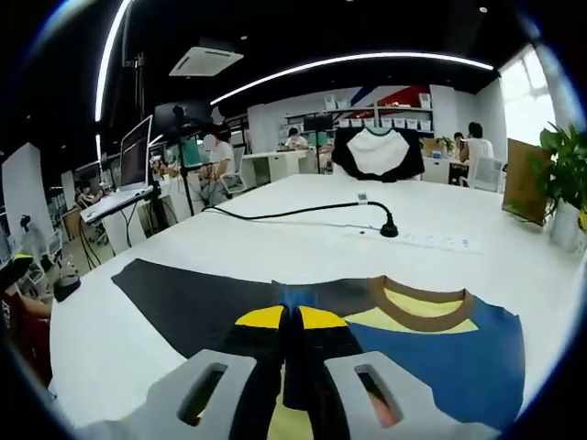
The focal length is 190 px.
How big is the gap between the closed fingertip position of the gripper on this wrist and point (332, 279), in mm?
127

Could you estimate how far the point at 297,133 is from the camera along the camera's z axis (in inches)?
166.05

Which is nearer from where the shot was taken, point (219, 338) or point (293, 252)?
point (219, 338)

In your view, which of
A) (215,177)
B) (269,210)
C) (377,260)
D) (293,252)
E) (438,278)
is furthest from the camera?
(215,177)

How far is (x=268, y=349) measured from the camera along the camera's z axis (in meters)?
0.062

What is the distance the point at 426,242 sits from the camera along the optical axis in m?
0.289

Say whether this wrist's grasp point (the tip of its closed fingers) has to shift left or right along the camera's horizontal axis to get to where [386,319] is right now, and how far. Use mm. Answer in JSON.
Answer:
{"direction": "right", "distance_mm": 87}

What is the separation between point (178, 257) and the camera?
1.075ft

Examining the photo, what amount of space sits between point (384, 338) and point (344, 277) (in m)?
0.111

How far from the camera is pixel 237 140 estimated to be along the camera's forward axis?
6.348 m

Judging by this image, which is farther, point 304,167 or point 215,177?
point 304,167

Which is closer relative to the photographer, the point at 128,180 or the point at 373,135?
the point at 128,180

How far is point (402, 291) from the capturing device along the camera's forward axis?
0.193 metres

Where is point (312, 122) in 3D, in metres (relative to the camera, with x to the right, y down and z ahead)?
(0.409, -1.899, 3.443)

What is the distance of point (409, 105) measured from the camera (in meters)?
3.349

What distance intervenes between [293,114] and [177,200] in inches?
189.79

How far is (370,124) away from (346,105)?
0.851 metres

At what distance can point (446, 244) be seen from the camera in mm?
270

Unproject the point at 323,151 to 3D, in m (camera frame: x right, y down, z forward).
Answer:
(0.718, -1.522, 4.137)

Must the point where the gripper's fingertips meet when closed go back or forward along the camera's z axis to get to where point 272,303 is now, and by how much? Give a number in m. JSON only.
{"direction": "forward", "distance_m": 0.084}

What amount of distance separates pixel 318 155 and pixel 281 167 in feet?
2.830

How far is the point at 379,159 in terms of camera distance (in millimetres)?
838

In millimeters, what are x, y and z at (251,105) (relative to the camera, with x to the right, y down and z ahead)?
(-1359, -3897, 5736)

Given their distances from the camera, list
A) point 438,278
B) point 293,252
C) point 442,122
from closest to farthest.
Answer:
point 438,278 < point 293,252 < point 442,122

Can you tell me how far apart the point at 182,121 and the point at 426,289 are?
2.025 metres

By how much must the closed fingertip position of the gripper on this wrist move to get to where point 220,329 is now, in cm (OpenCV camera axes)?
(-8.8, 6.5, 4.8)

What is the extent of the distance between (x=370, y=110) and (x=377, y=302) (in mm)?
5150
